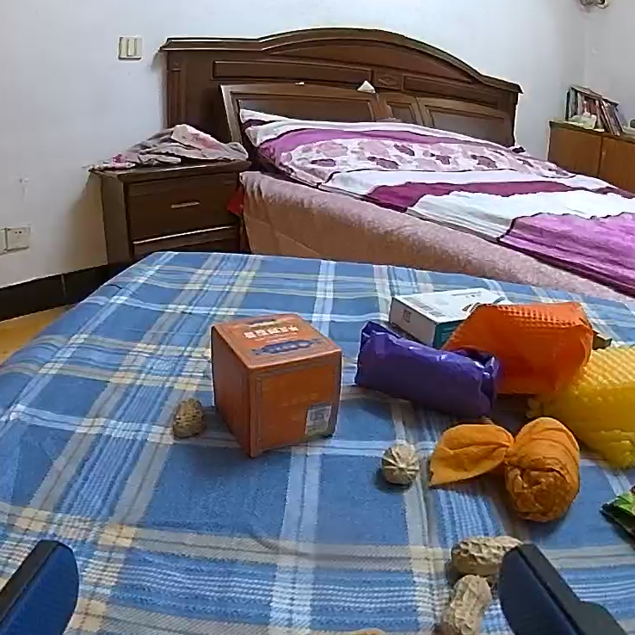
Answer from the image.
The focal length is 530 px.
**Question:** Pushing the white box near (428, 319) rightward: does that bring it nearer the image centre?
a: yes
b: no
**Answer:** b

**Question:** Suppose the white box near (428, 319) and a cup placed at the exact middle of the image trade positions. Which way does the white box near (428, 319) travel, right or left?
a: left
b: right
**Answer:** a

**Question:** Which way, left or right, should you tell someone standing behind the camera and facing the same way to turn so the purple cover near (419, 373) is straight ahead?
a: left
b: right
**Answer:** b

